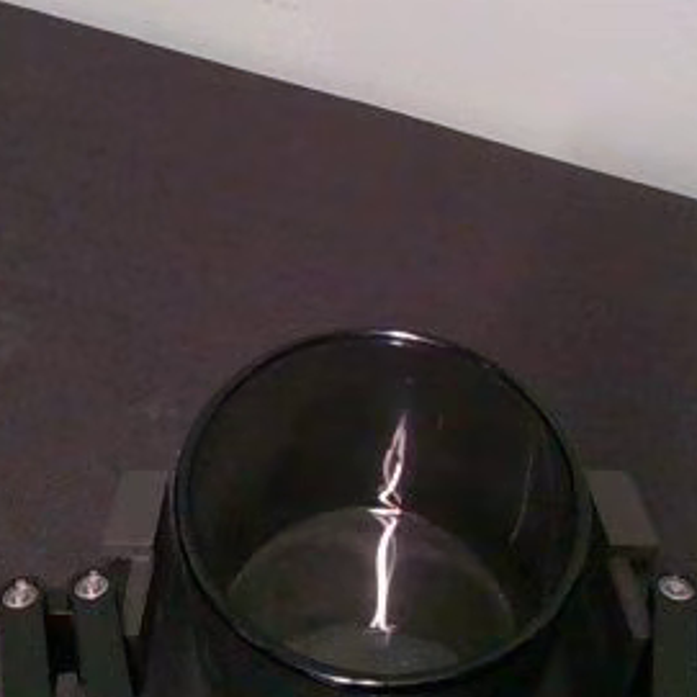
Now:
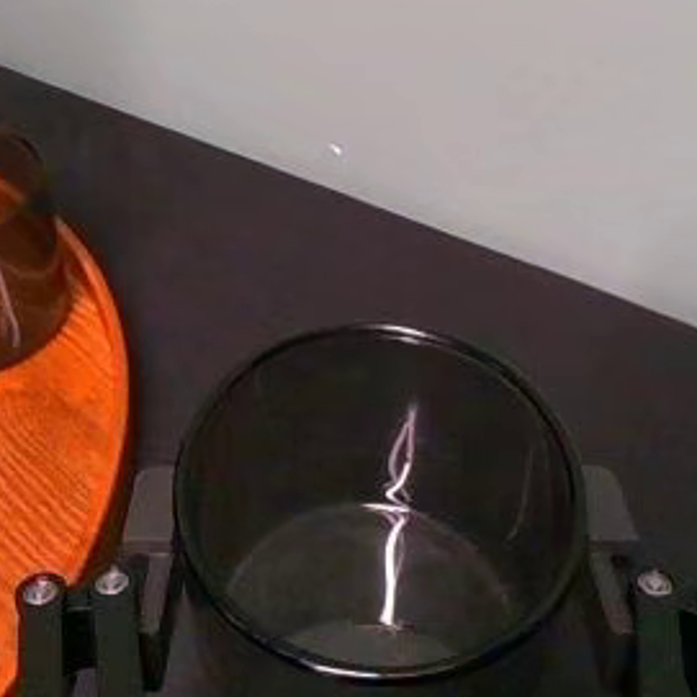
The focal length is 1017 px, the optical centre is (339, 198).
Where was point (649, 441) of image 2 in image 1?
[469, 280]
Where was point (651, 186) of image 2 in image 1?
out of view
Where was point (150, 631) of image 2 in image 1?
on the gripper
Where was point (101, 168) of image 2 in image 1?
out of view
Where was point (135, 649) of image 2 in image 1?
on the gripper
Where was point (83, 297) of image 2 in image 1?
out of view
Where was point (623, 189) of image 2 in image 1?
out of view
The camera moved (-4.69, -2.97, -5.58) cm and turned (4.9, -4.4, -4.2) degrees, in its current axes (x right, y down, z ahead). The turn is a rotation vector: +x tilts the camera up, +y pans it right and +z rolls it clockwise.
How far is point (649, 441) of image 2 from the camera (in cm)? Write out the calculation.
Same point in image 1: (469, 280)
Lens distortion: small
With the camera's turn undone = (469, 280) rotated by (-4.9, 4.4, 4.2) degrees = (541, 382)
Shift in x = 541 - 649 = -108 px
Pixels from centre = 541 - 339 = 202 px
Depth = (focal length * move right - pixels from centre * move ahead) / shift = (1017 * (-4.69) - 202 * (-5.58)) / (-108) = (-4769.73 - (-1127.16)) / (-108) = -3642.57 / (-108) = 33.7 cm
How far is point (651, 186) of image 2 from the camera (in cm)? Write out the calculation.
Same point in image 1: out of view, so can't triangulate
Depth ~ 37.1 cm
